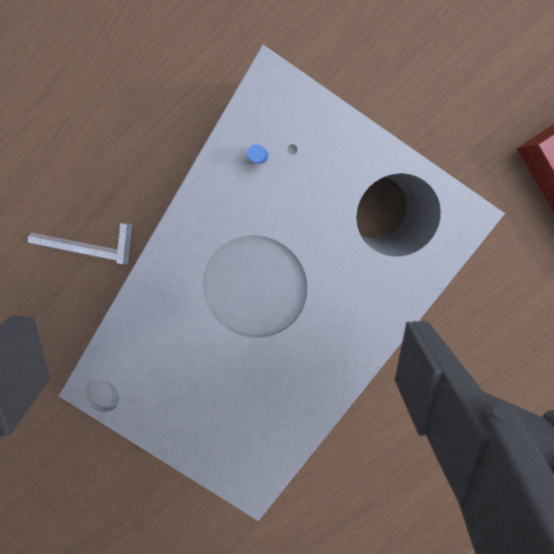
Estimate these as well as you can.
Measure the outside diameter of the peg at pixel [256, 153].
0.7 centimetres
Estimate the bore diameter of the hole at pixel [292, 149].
0.5 centimetres
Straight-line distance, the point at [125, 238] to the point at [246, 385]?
12.9 centimetres
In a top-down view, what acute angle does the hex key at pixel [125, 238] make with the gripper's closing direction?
9 degrees
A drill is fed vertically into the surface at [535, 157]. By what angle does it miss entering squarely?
90 degrees
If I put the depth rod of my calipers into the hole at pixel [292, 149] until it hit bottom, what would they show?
0.3 centimetres
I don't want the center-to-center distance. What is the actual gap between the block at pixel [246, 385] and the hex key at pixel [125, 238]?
2.2 centimetres
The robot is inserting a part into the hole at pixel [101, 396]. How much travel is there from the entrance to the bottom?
0.5 centimetres
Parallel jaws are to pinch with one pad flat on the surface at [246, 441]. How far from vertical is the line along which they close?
0 degrees
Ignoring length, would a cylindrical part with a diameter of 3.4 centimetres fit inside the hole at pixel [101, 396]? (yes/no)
no
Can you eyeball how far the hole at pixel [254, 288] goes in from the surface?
0.4 centimetres
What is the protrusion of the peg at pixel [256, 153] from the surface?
1.5 centimetres
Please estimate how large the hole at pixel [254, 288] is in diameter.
5.2 centimetres
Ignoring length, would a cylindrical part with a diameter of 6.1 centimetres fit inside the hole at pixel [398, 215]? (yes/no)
no
